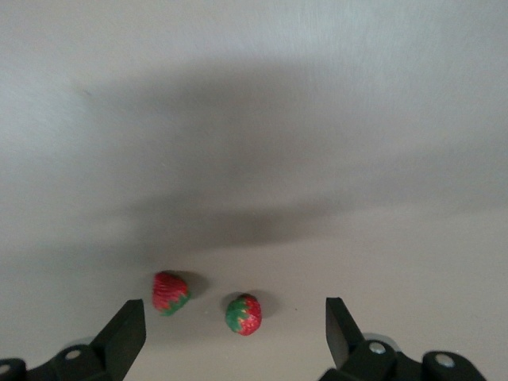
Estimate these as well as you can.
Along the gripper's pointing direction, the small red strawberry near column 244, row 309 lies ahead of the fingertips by 10 centimetres.
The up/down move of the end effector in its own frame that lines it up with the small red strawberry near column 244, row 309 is 5 centimetres down.
